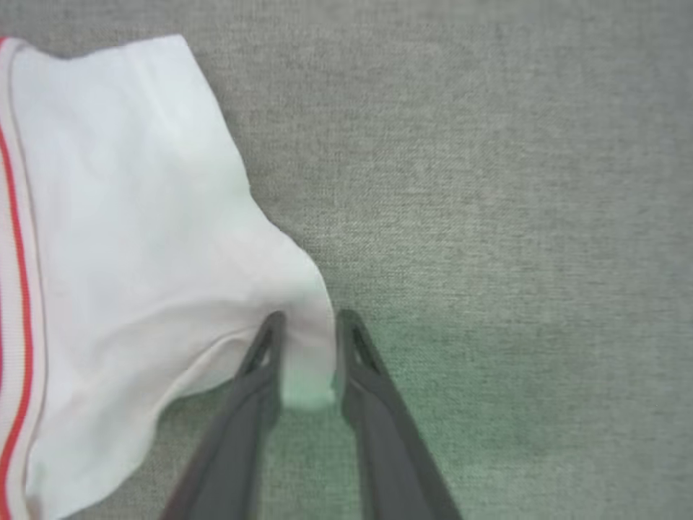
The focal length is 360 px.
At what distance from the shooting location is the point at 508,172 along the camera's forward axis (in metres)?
0.128

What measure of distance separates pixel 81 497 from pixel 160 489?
0.079ft

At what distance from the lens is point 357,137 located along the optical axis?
0.407ft

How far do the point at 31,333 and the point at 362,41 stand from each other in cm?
14.6

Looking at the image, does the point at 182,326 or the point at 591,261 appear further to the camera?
the point at 591,261

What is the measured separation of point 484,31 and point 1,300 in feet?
0.614

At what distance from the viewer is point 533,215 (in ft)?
0.419

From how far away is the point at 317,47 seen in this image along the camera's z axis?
0.126 metres

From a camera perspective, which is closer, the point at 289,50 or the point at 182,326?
the point at 182,326

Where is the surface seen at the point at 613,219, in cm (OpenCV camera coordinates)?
(9.0, -1.4, 13.1)

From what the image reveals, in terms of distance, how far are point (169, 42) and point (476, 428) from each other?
0.509 feet

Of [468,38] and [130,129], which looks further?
[468,38]

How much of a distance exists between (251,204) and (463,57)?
9.2cm

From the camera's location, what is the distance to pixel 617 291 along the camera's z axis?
0.128 meters

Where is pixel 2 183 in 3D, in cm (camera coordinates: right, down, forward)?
(-10.4, -2.3, 9.6)

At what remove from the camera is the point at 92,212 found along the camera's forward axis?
0.097 m

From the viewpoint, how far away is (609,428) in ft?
0.405

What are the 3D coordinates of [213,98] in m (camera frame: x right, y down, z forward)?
(-0.040, -0.049, 0.105)

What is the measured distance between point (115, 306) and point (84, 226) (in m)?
0.025

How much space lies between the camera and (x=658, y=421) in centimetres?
12.4

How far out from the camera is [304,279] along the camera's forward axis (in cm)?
10.4
